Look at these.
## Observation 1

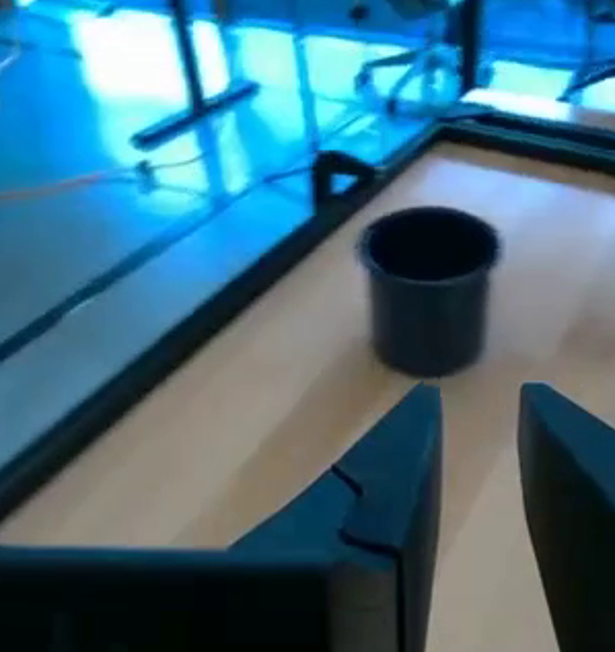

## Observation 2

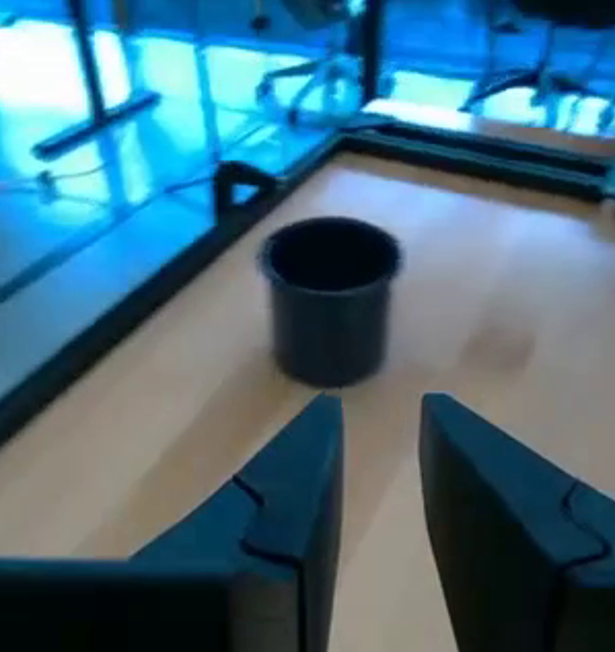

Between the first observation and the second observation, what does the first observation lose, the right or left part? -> right
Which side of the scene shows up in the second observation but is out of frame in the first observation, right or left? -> right
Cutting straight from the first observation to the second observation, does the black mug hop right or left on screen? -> left
